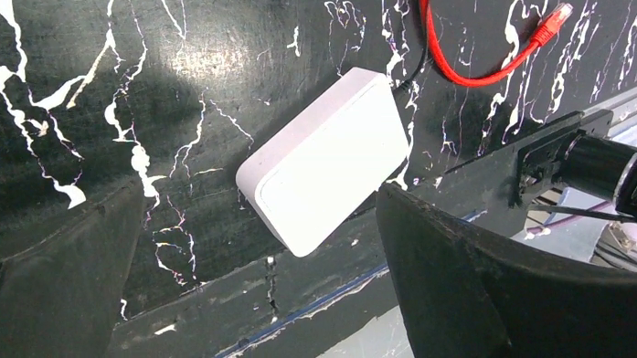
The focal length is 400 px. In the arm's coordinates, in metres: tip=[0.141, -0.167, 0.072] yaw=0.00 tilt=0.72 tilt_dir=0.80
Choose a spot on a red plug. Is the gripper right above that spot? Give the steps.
Red plug: at (559, 14)
Where the gripper would land: (193, 137)
Error right in the image ≈ 0.328 m
Error up in the image ≈ 0.051 m
Image right, in the arm's axes = (cos(yaw), sin(yaw)) = (cos(0.00), sin(0.00)) = (1.000, 0.000)
Image up, in the arm's axes = (-sin(yaw), cos(yaw)) = (0.000, 1.000)
Move = error right × image right + error up × image up = 0.328 × (1.000, 0.000) + 0.051 × (0.000, 1.000) = (0.328, 0.051) m
New position = tip + move = (0.141, -0.167) + (0.328, 0.051) = (0.469, -0.116) m
Length of the move = √(0.328² + 0.051²) = 0.332 m
Lined up (within 0.02 m)? 0.332 ≥ 0.02, so no
